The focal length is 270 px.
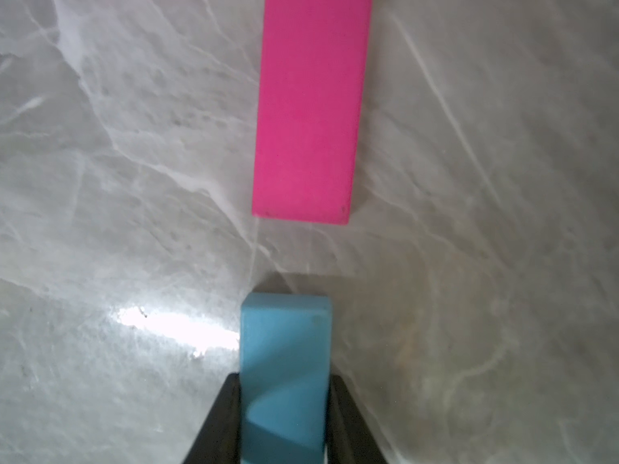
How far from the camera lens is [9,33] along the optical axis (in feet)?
0.284

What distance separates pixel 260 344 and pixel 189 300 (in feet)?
0.108

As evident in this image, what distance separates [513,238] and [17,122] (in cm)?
17.6

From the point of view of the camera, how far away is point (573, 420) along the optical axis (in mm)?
101

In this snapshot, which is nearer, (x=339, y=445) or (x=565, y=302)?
(x=339, y=445)

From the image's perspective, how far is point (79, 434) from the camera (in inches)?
4.08

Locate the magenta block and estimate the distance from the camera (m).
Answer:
(310, 107), 0.075 m

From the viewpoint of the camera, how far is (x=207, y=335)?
3.87 inches

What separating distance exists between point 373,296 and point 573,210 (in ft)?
0.218

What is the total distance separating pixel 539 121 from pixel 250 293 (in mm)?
104

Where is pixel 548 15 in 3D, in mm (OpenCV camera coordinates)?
(69, -59, 87)

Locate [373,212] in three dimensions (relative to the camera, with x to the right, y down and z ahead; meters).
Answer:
(0.021, -0.006, 0.093)

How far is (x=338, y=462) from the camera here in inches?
3.00

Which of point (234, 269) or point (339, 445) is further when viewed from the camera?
point (234, 269)

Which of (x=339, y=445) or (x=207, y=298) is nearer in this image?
(x=339, y=445)

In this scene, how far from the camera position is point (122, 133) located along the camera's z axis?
0.297ft

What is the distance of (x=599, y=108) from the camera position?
0.295 ft

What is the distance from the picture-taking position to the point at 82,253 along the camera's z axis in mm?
95

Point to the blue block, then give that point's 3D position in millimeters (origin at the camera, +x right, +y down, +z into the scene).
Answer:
(285, 329), at (-8, 28, 84)
